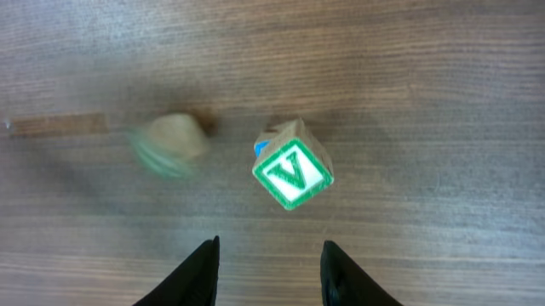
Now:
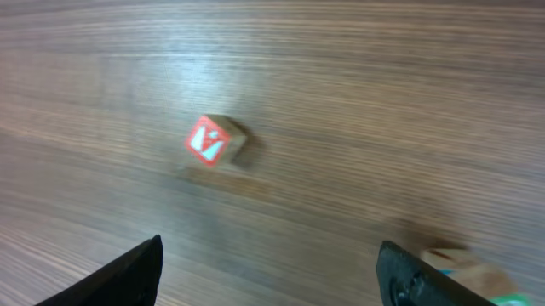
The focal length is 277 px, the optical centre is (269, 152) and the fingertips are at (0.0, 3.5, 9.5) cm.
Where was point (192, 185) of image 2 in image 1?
[29, 140]
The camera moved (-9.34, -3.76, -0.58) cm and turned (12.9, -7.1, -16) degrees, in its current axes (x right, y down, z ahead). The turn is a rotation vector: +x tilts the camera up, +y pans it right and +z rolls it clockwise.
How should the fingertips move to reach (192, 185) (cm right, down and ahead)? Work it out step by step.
Match in image 1: (29, 140)
Lens distortion: small
With the camera's turn undone = (29, 140) rotated by (-12.9, 7.1, 16) degrees = (88, 145)
Disparity in x = 88 − 192 = -104 px
Pixels from centre = 88 − 269 = -181 px
Depth = (focal length × move right − pixels from centre × move ahead) ÷ disparity = (277 × (-9.34) − (-181) × (-0.58)) ÷ (-104) = (-2587.18 − 104.98) ÷ (-104) = -2692.16 ÷ (-104) = 25.9 cm
Right of the camera = (x − centre x) × depth ÷ focal length = (192 − 269) × 25.9 ÷ 277 = -7.2 cm
Down from the camera = (y − centre y) × depth ÷ focal length = (185 − 152) × 25.9 ÷ 277 = 3.1 cm
Offset = (right, down, depth) − fingertips = (-7.2, 3.1, 25.9) − (0.0, 3.5, 9.5) = (-7.2, -0.4, 16.4) cm
Between the fingers? no
